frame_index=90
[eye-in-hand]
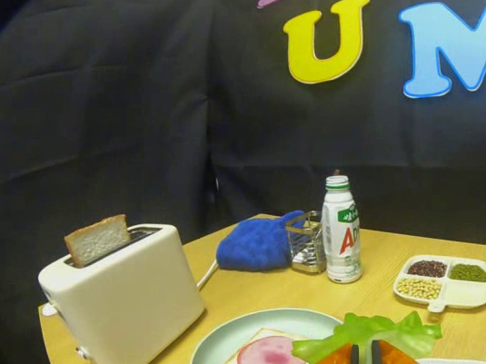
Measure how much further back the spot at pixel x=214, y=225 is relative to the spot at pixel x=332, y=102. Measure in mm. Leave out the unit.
575
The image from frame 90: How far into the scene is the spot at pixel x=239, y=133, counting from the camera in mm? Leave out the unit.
1078
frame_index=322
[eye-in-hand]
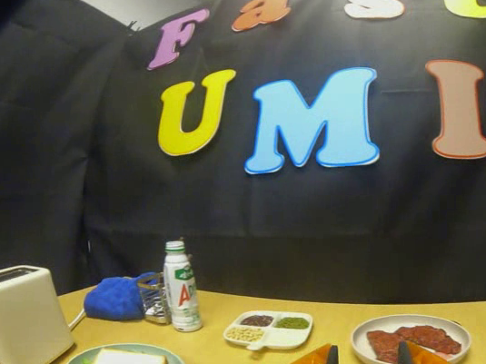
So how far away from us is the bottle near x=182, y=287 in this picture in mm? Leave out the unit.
543
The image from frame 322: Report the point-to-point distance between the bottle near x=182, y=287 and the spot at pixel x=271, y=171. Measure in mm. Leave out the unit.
377
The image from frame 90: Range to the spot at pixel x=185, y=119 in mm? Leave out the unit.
1196
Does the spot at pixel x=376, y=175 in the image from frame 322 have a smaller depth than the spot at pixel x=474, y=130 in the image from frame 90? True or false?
False
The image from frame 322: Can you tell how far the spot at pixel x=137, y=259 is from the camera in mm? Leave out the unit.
993
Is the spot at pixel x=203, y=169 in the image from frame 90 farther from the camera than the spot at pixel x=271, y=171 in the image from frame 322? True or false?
True
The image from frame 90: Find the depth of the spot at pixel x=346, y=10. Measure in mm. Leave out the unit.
670
